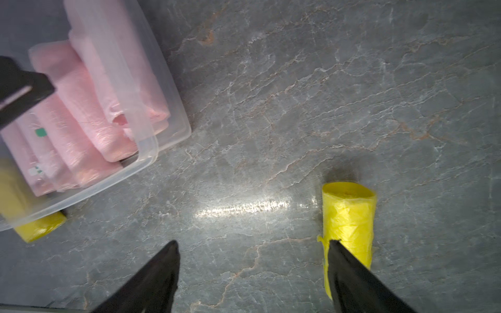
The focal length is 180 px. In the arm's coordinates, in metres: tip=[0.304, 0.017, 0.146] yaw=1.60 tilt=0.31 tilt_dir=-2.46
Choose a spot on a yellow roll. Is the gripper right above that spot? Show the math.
Yellow roll: at (350, 200)
Where the gripper would land: (272, 170)
Error right in the image ≈ 0.078 m
Error up in the image ≈ -0.006 m
Image right, in the arm's axes = (cos(yaw), sin(yaw)) = (cos(1.60), sin(1.60)) = (-0.029, 1.000)
Image up, in the arm's axes = (-sin(yaw), cos(yaw)) = (-1.000, -0.029)
Move = error right · image right + error up · image up = 0.078 · (-0.029, 1.000) + (-0.006) · (-1.000, -0.029) = (0.004, 0.078) m
Goal = tip + move = (0.304, 0.017) + (0.004, 0.078) = (0.308, 0.095) m
Length of the move = √(0.004² + 0.078²) = 0.078 m
Lined up (within 0.02 m)? 0.078 ≥ 0.02, so no
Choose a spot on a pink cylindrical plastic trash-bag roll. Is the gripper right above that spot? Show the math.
Pink cylindrical plastic trash-bag roll: at (54, 58)
Where the gripper would land: (272, 170)
Error right in the image ≈ -0.248 m
Error up in the image ≈ 0.122 m
Image right, in the arm's axes = (cos(yaw), sin(yaw)) = (cos(1.60), sin(1.60)) = (-0.029, 1.000)
Image up, in the arm's axes = (-sin(yaw), cos(yaw)) = (-1.000, -0.029)
Move = error right · image right + error up · image up = -0.248 · (-0.029, 1.000) + 0.122 · (-1.000, -0.029) = (-0.115, -0.252) m
Goal = tip + move = (0.304, 0.017) + (-0.115, -0.252) = (0.189, -0.235) m
Length of the move = √((-0.115)² + (-0.252)²) = 0.277 m
Lined up (within 0.02 m)? 0.277 ≥ 0.02, so no
